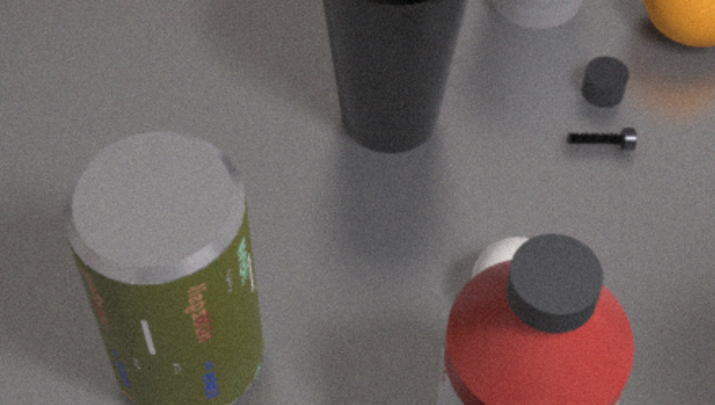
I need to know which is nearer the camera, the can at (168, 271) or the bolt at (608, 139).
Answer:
The can
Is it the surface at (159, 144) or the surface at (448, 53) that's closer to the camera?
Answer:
The surface at (159, 144)
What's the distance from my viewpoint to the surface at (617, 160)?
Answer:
0.598 metres
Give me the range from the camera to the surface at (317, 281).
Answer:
0.559 metres
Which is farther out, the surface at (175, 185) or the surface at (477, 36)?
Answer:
The surface at (477, 36)
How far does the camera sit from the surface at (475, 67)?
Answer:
0.631 metres
